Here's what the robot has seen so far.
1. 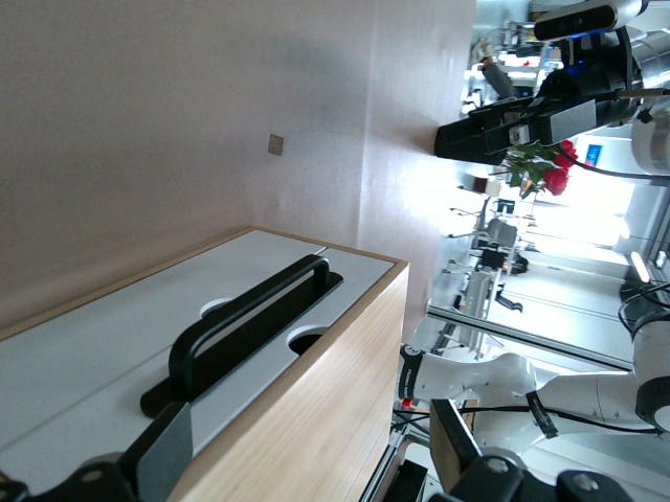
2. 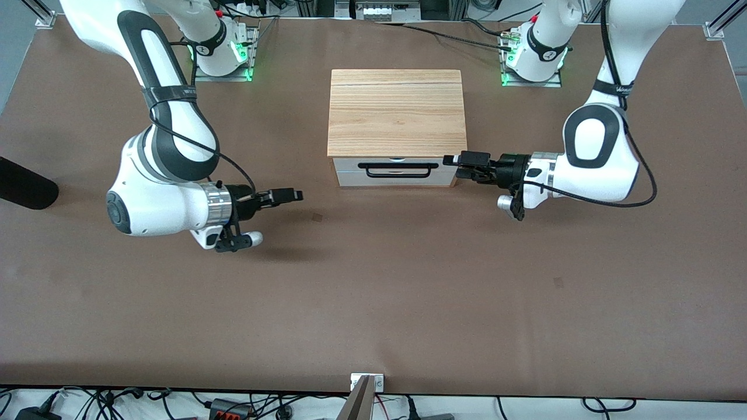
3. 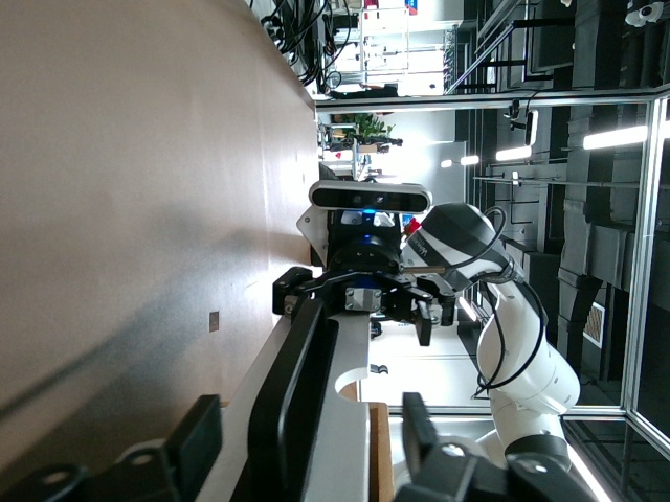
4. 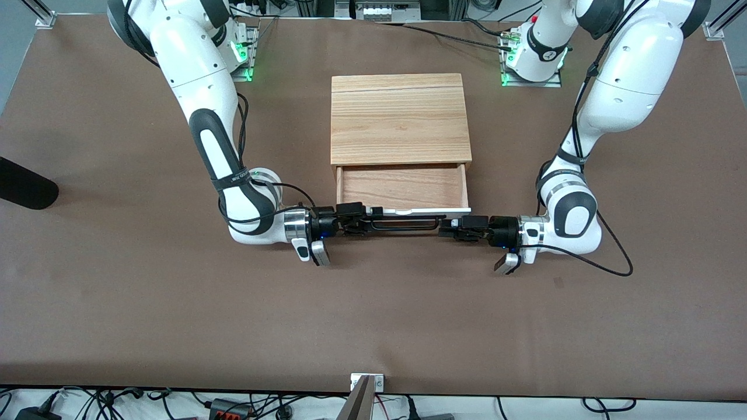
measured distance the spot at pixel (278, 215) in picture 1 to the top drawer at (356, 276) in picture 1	21.6 cm
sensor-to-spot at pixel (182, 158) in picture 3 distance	42.4 cm
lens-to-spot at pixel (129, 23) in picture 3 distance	33.3 cm
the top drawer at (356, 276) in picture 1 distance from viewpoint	38.3 cm
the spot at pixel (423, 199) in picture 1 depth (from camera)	121.8 cm
